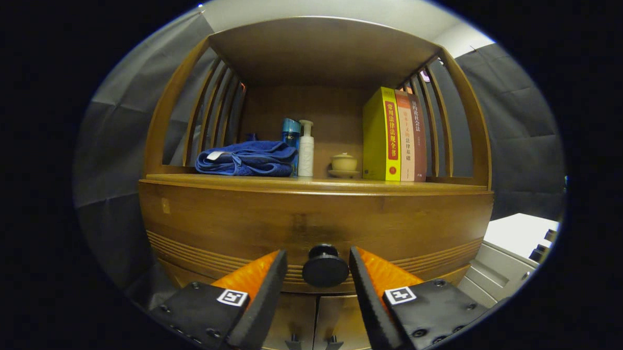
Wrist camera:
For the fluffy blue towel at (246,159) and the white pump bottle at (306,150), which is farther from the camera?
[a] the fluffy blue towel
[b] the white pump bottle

b

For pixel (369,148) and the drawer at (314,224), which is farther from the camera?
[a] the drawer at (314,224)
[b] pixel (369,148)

b

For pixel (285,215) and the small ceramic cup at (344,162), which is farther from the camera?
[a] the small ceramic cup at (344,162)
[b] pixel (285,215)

a

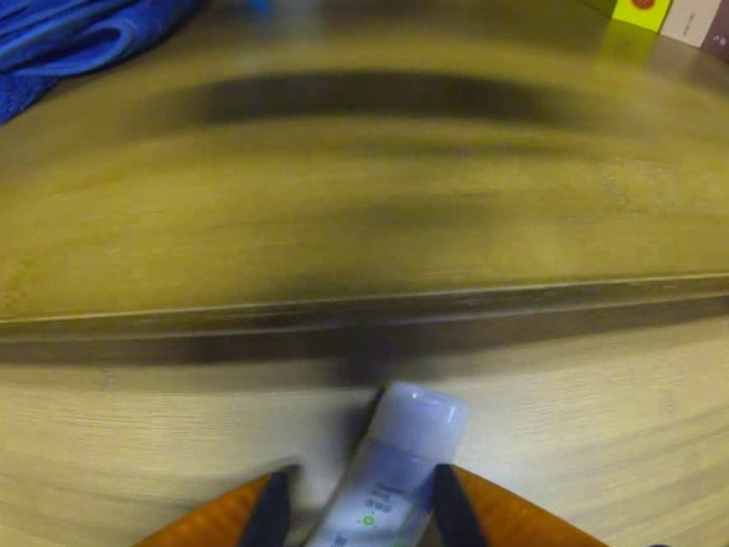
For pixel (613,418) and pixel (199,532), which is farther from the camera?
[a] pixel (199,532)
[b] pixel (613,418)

b

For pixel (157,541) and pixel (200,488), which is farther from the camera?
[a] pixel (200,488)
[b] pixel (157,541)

a

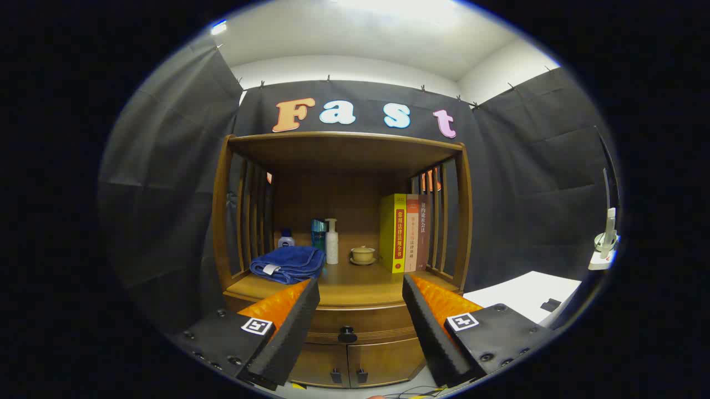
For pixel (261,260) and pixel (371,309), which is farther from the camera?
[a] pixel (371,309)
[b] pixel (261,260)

b

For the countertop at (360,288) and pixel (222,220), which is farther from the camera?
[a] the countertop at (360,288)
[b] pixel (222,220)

a

